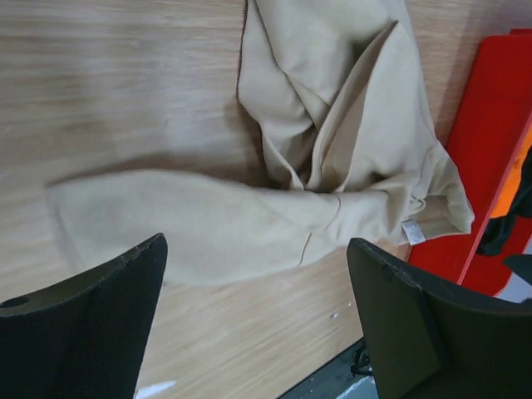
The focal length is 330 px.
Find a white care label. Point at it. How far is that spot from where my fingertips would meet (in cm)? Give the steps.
Where the fingertips would meet: pixel (259, 241), depth ≈ 14.9 cm
White care label: pixel (414, 234), depth ≈ 38.0 cm
Ahead = object depth - fingertip depth = 38.0 - 14.9 = 23.1 cm
Right of the fingertips ≈ 17.6 cm
Down from the fingertips ≈ 2.1 cm
Straight-line distance = √(ahead² + right² + down²) = √(23.1² + 17.6² + 2.1²) = 29.1 cm
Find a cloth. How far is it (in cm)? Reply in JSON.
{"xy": [331, 87], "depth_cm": 24.1}
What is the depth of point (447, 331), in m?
0.071
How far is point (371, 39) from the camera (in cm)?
23.2
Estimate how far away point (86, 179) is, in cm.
18.0
